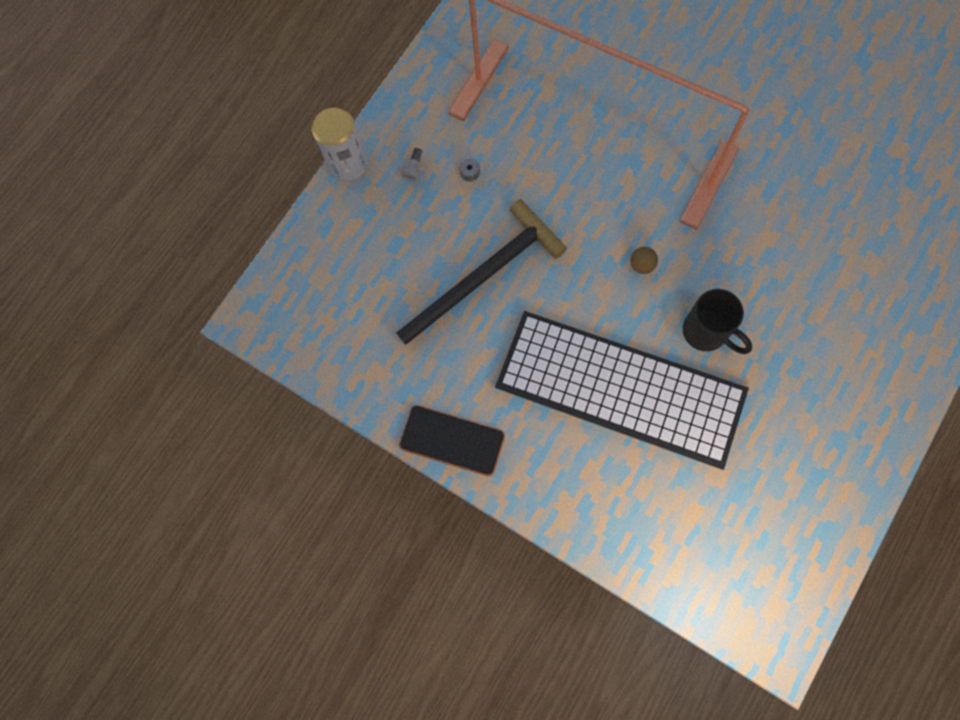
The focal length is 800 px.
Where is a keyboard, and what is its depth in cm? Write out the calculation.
Location: (623, 389)
Edge pixels: (509, 351), (735, 428)
Size in the image = sqrt((735 - 509)^2 + (428 - 351)^2) = 239 px
Real size ≈ 35.4 cm
Distance from the camera = focal length * real size / size in the image = 800 * 35.4 / 239 = 118.5 cm
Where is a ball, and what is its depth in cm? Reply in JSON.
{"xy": [644, 260], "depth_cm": 122.3}
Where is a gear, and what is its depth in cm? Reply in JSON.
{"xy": [469, 170], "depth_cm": 130.1}
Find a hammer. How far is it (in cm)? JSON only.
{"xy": [488, 269], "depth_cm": 125.0}
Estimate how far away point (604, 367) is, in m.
1.211
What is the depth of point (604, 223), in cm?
128.6
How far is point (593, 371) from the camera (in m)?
1.207
